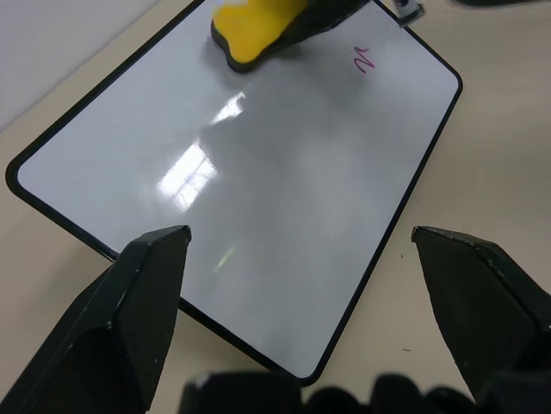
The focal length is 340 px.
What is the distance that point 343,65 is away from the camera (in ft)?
0.81

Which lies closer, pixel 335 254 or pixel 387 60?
pixel 335 254

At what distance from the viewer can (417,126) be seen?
259mm

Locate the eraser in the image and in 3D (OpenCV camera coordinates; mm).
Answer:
(250,29), at (-15, -106, 200)

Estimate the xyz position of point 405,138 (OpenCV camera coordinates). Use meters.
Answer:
(0.096, -0.052, 0.252)

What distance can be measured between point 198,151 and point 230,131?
0.077ft

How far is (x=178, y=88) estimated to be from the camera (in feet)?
0.65

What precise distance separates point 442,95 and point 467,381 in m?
0.26

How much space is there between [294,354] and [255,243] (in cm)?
6.6

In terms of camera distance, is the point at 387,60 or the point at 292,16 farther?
the point at 387,60

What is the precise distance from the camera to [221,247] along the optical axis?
0.19m

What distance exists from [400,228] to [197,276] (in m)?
0.14

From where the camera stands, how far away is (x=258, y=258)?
0.20 m

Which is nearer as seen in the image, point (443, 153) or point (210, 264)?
point (210, 264)

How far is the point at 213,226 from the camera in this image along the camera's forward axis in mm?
190

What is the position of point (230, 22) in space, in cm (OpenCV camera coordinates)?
(-2.7, -10.9, 19.8)

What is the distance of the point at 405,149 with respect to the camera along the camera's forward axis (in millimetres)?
250

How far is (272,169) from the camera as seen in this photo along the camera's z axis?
20.9 centimetres
